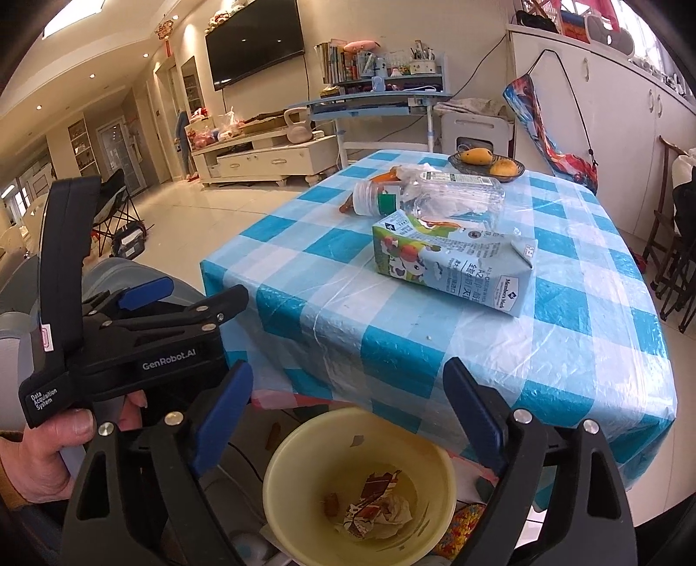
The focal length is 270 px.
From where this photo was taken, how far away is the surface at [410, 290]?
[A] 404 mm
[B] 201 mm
B
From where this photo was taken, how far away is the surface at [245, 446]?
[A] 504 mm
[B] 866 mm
A
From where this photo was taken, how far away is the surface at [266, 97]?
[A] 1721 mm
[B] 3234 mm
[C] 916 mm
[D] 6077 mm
A
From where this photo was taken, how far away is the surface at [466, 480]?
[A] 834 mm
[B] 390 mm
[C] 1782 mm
B
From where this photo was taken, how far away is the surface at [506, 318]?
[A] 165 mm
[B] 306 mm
A
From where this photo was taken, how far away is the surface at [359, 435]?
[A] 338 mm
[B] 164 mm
A
